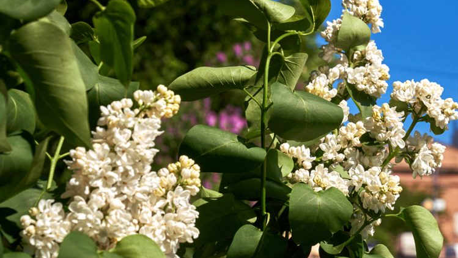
Say the depth of the green leaf at (53, 79). Use m. Reply in plain English. Approximately 0.756 m.
At what distance from the camera does the green stem at (263, 127) appear? Use m. Reply in plain English. The camera is 0.781 m from the green stem at (263, 127).
Longest visible extent of the green leaf at (53, 79)? Use m. Reply in plain English. 0.106 m.
Distance of the white lilac flower cluster at (372, 130) from the lens? Use m. Reply in plain English. Looks like 0.791 m.
